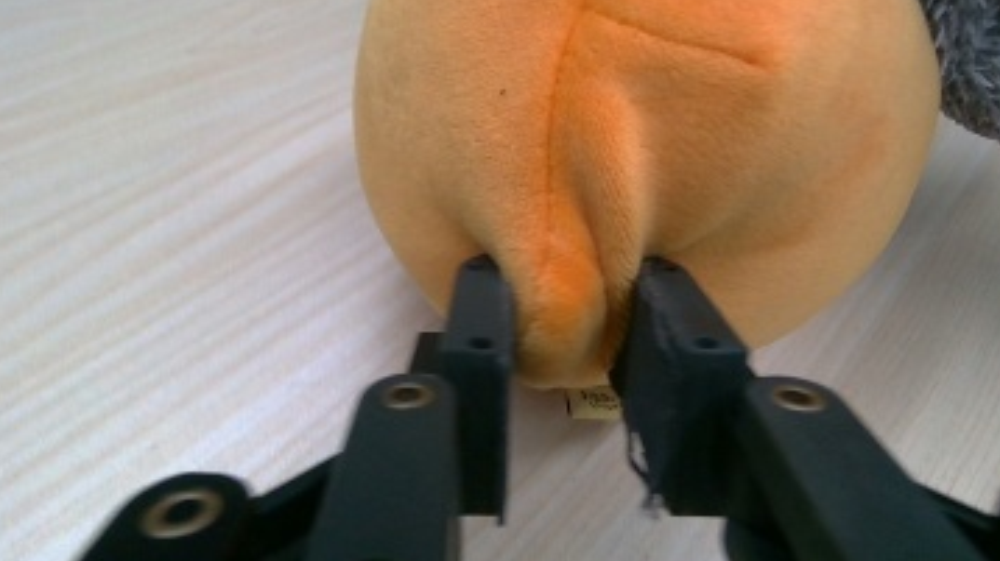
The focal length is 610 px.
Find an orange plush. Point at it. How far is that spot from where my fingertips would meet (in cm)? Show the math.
Where the fingertips would meet: pixel (568, 314), depth ≈ 11.4 cm
Orange plush: pixel (638, 99), depth ≈ 8.3 cm
Ahead = object depth - fingertip depth = 8.3 - 11.4 = -3.1 cm
Right of the fingertips ≈ 0.7 cm
Down from the fingertips ≈ -3.1 cm
Straight-line distance = √(ahead² + right² + down²) = √((-3.1)² + 0.7² + (-3.1)²) = 4.4 cm
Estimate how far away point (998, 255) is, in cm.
20.2
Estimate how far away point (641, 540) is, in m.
0.130
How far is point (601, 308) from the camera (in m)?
0.093
